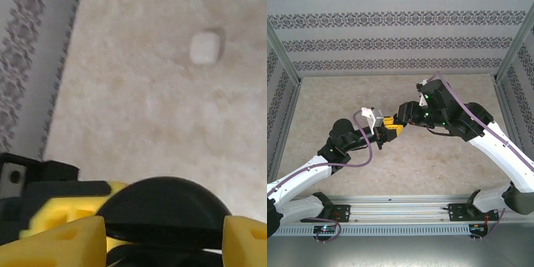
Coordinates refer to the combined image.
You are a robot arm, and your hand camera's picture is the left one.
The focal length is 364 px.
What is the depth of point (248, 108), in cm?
46.9
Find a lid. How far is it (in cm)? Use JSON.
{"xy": [162, 206], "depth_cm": 10.1}
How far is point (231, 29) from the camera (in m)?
0.508
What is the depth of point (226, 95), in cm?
49.3
